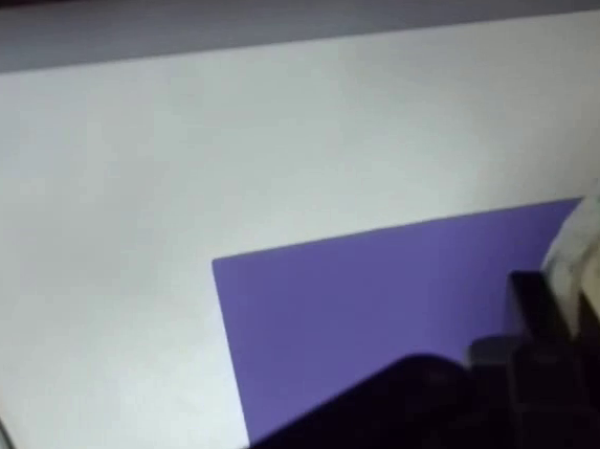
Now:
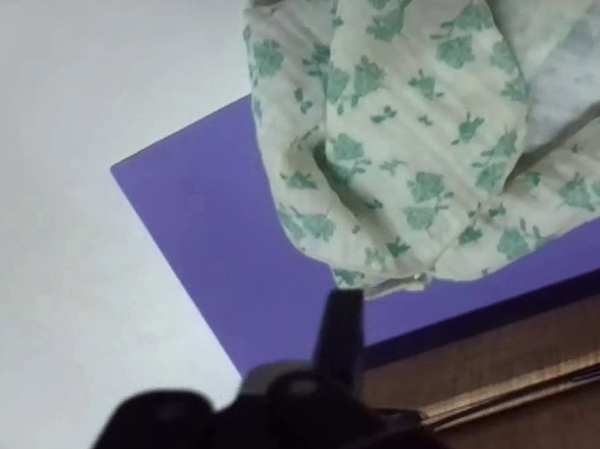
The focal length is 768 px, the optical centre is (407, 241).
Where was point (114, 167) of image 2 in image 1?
[216, 260]
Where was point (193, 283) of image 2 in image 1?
[243, 371]
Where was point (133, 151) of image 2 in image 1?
[239, 252]
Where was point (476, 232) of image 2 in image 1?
hidden
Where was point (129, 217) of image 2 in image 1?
[212, 302]
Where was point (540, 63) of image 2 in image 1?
hidden
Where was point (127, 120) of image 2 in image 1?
[238, 228]
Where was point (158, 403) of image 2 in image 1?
on the gripper
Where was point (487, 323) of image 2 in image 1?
out of view
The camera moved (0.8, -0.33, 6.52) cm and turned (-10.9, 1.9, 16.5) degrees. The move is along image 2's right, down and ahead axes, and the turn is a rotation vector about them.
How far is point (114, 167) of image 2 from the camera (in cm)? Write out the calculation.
In image 1: (216, 260)
Lens distortion: small
Corrected for the turn = (216, 260) rotated by (10.9, -1.9, -16.5) degrees = (180, 173)
Disparity in x = 180 - 114 = 66 px
Pixels from centre = 180 - 407 = -227 px
Depth = (focal length · move right - pixels from centre · move ahead) / disparity = (768 · 0.8 - (-227) · 6.52) / 66 = (614.4 - (-1480.04)) / 66 = 2094.44 / 66 = 31.7 cm
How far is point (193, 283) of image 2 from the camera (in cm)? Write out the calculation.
In image 1: (243, 371)
Lens distortion: small
Corrected for the turn = (243, 371) rotated by (10.9, -1.9, -16.5) degrees = (242, 270)
Disparity in x = 242 - 193 = 49 px
Pixels from centre = 242 - 407 = -165 px
Depth = (focal length · move right - pixels from centre · move ahead) / disparity = (768 · 0.8 - (-165) · 6.52) / 49 = (614.4 - (-1075.8)) / 49 = 1690.2 / 49 = 34.5 cm
